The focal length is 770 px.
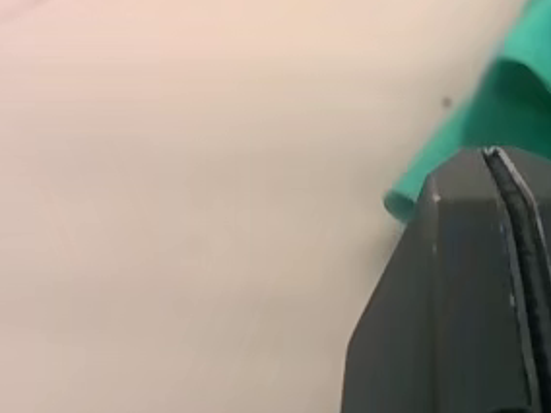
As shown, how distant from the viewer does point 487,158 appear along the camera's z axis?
81mm

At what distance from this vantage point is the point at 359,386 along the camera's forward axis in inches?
2.75

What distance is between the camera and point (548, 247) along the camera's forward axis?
0.218 feet

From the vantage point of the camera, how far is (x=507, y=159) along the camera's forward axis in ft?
0.26

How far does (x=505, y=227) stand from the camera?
6.9 cm
